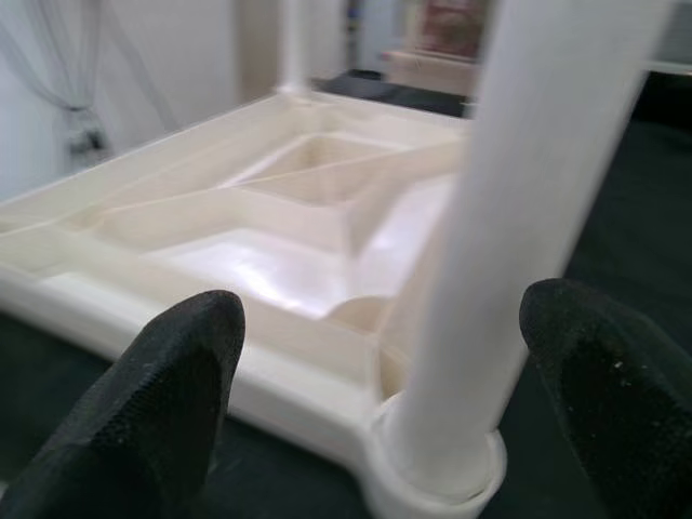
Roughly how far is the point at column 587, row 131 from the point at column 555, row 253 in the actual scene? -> Roughly 2.9 centimeters in a straight line.
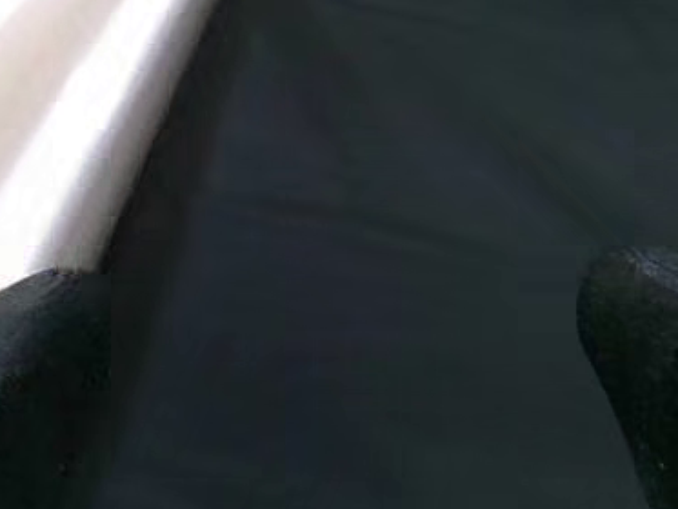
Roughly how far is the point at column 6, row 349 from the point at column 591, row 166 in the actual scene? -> Roughly 28.0 centimeters in a straight line.
